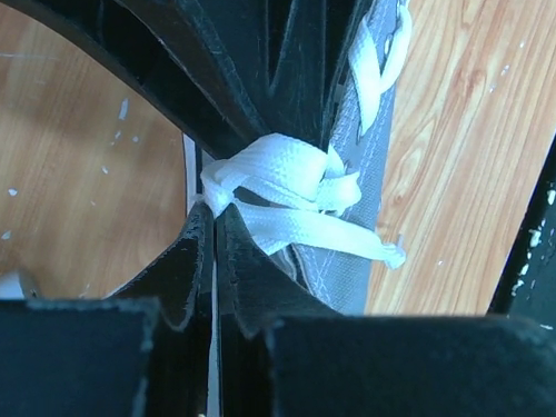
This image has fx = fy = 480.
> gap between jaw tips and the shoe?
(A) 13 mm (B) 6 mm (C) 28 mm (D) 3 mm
C
